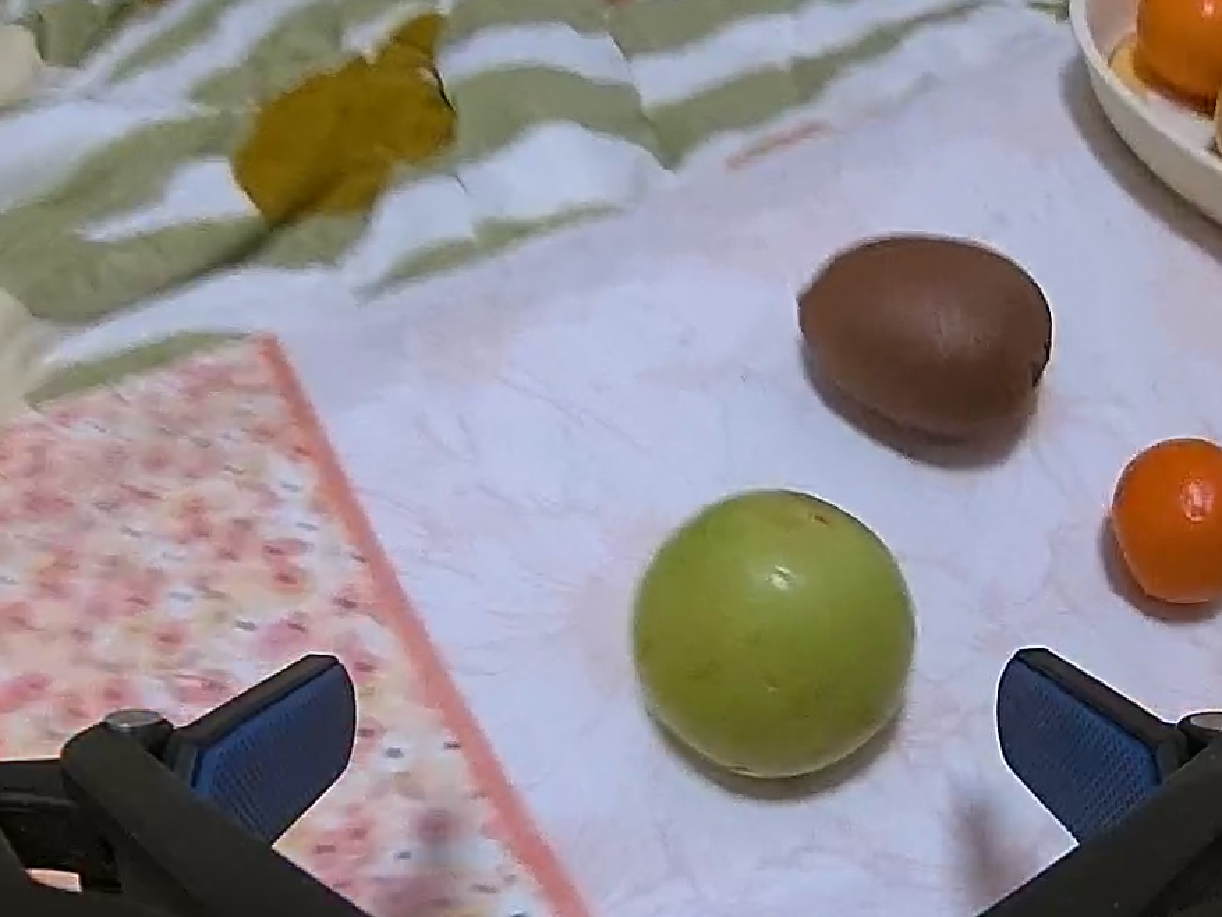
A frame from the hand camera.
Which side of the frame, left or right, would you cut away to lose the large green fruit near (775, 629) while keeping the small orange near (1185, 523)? left
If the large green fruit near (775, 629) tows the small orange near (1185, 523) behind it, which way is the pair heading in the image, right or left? left
